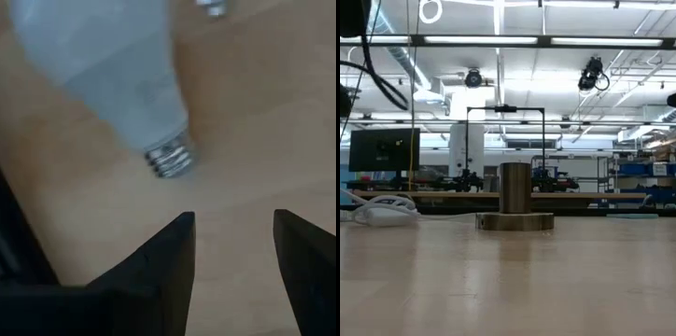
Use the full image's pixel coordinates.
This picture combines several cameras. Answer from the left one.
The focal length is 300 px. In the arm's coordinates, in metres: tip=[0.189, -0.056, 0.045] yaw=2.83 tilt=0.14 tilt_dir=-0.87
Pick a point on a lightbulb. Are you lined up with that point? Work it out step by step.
Lightbulb: at (115, 70)
Going straight down, the gripper lands at: (237, 178)
Offset right in the image ~ -0.049 m
Offset up in the image ~ 0.055 m
Image right, in the arm's axes = (cos(yaw), sin(yaw)) = (cos(2.83), sin(2.83)) = (-0.952, 0.307)
Image up, in the arm's axes = (-sin(yaw), cos(yaw)) = (-0.307, -0.952)
Move = offset right * image right + offset up * image up = -0.049 * (-0.952, 0.307) + 0.055 * (-0.307, -0.952) = (0.030, -0.067) m
Target = tip + move = (0.189, -0.056) + (0.030, -0.067) = (0.219, -0.123) m
Distance to move = sqrt(0.030**2 + (-0.067)**2) = 0.073 m
Lined up (within 0.02 m)? 0.073 >= 0.02, so no
